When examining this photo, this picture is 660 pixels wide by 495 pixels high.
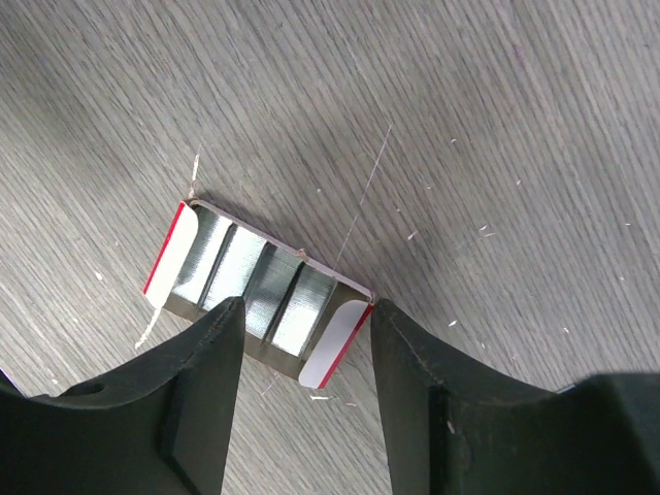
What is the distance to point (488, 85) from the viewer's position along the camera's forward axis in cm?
12.9

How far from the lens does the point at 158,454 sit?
6.6 centimetres

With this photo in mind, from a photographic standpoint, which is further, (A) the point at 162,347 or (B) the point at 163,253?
(B) the point at 163,253

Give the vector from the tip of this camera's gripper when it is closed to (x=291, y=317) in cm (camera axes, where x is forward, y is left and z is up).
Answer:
(0.5, 0.5, -0.4)

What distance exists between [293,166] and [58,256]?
95mm

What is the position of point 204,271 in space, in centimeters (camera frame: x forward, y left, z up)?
(15.2, 4.3, -0.8)

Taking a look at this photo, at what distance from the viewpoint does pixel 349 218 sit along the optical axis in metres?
0.145

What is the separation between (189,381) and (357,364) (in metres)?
0.090

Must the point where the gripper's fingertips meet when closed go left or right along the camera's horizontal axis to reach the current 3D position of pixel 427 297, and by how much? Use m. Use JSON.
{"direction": "right", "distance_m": 0.041}

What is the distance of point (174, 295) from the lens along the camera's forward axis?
156mm

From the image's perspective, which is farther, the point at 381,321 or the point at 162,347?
the point at 381,321

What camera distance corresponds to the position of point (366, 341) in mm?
159

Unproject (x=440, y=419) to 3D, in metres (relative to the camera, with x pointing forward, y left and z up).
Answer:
(0.066, -0.016, -0.026)

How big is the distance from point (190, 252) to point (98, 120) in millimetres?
52

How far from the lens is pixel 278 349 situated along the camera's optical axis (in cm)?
15.8

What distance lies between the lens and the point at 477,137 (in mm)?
134

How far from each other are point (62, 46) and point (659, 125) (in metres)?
0.179

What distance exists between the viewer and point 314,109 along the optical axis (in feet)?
0.445

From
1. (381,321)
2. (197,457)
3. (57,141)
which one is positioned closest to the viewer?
(197,457)

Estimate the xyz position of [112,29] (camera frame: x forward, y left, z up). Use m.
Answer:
(0.133, 0.066, 0.066)

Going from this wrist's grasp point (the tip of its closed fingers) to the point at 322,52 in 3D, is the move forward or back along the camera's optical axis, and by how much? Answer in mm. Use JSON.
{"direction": "back", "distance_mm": 19}

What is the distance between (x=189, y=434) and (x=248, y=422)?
0.101m

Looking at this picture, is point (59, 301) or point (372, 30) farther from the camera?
point (59, 301)

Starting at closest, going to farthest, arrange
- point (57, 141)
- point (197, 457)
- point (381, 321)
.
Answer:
point (197, 457)
point (381, 321)
point (57, 141)

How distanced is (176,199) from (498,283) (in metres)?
0.110

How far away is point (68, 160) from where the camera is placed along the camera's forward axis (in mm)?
148

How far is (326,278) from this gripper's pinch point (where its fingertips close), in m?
0.012
